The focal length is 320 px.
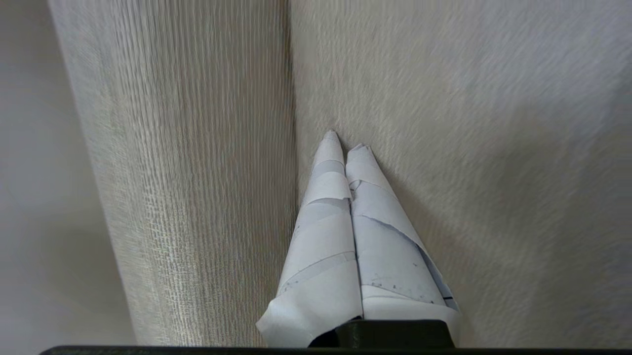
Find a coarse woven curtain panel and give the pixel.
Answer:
[468,123]

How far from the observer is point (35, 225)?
1.440 ft

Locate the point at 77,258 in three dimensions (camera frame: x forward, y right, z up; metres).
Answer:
(0.478, -0.361, -0.115)

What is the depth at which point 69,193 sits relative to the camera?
441mm

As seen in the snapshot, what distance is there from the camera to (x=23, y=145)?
1.311ft

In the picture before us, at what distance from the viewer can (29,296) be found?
47.2 centimetres

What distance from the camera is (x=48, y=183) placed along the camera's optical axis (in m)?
0.426

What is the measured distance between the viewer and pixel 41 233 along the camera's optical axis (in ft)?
1.463

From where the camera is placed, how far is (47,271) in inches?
18.44

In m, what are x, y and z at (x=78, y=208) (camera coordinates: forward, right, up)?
(0.453, -0.341, -0.037)

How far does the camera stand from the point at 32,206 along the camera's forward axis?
1.408 ft
